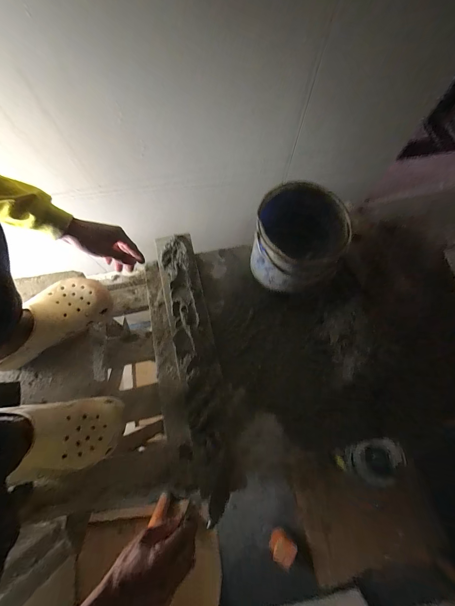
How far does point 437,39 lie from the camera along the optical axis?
34.3cm

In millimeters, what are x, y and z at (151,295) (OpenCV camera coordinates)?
(-184, -19, 620)

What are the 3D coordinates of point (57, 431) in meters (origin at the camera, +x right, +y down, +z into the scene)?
(-0.281, 0.214, 0.425)

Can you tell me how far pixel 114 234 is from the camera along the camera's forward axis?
17.91 inches

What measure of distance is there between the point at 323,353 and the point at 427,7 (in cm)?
53.1

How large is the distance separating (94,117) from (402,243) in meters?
0.774

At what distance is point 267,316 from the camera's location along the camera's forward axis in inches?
24.03

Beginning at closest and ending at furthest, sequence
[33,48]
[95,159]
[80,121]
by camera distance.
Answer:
[33,48] → [80,121] → [95,159]

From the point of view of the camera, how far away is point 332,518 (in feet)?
4.324

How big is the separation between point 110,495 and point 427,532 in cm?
155.5

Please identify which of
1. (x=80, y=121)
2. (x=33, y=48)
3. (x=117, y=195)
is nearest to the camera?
(x=33, y=48)

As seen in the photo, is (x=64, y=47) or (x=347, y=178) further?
(x=347, y=178)

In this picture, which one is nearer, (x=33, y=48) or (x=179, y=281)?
(x=33, y=48)

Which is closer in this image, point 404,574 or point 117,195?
point 117,195

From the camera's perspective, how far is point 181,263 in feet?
2.034

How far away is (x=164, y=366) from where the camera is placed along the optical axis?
0.577m

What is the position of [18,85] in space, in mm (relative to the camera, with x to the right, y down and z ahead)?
(-284, -296, 350)

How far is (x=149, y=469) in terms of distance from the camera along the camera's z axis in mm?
549

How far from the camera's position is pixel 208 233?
0.702 metres

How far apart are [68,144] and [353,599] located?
1.944 metres

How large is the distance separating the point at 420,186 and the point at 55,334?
1070 mm

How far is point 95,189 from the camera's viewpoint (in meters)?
0.548

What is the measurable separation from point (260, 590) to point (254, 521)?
0.916ft
